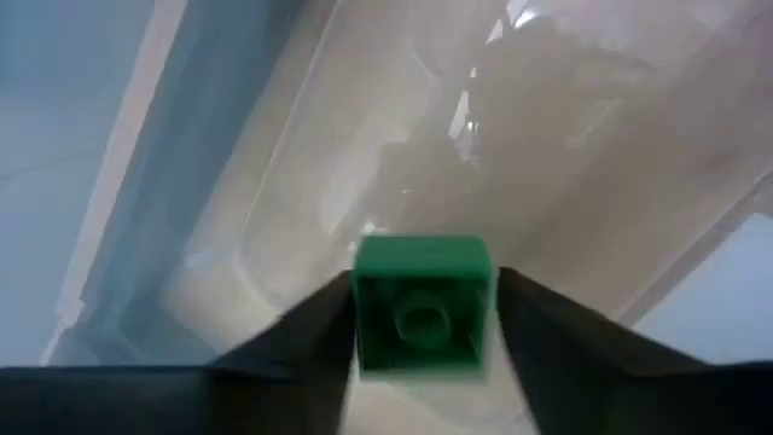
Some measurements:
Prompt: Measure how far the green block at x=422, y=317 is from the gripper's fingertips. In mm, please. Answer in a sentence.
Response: The green block at x=422, y=317 lies roughly 15 mm from the fingertips.

